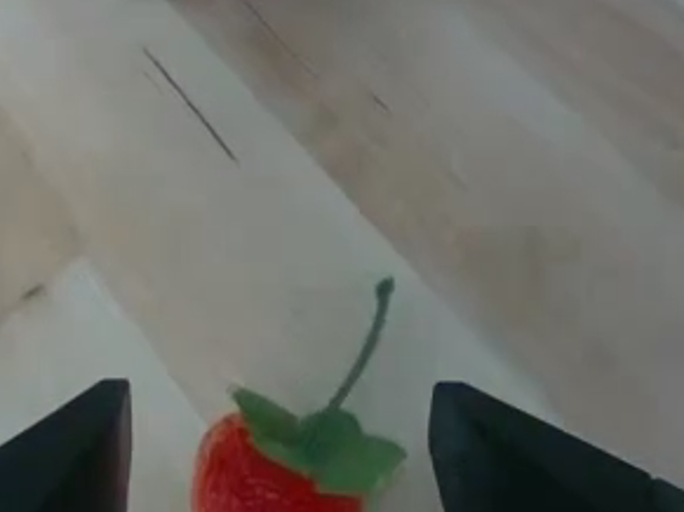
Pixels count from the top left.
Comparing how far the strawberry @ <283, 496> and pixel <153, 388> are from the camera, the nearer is the strawberry @ <283, 496>.
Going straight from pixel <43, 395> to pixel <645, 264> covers 11 cm.
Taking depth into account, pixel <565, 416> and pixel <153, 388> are 7 cm apart.
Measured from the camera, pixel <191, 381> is 13 cm away.
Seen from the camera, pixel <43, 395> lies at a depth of 13 cm.
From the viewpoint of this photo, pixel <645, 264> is 14 cm away.
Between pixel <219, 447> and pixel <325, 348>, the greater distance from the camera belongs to pixel <325, 348>.
